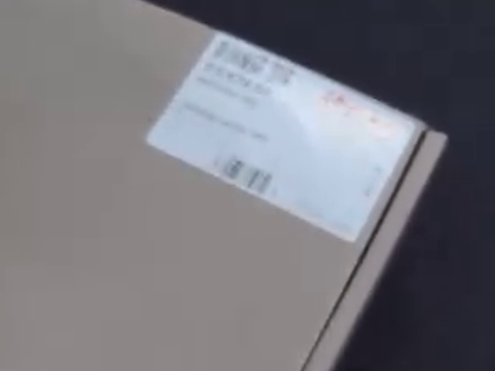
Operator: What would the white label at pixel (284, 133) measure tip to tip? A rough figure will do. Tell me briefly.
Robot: Estimated 7 centimeters.
